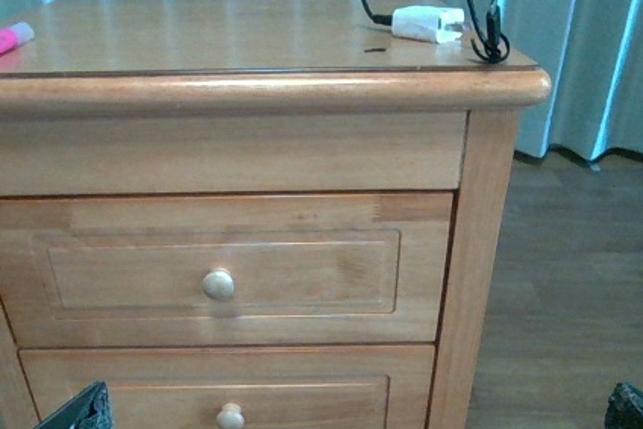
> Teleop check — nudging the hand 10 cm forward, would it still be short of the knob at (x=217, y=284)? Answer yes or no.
yes
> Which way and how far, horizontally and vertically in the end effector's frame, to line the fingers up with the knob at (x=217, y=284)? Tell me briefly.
It's 7.2 cm left and 18.2 cm down.
